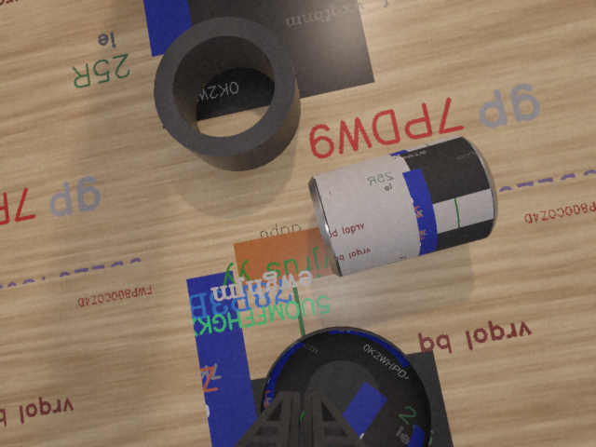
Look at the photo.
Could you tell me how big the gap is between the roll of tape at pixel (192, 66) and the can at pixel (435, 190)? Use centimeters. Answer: 4.0 cm
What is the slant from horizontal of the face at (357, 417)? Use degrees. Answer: 0 degrees
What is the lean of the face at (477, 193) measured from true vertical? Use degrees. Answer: 77 degrees
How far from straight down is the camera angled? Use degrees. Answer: 7 degrees
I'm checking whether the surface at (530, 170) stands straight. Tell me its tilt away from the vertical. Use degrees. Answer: 90 degrees
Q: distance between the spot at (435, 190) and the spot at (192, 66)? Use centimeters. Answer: 20.5 cm
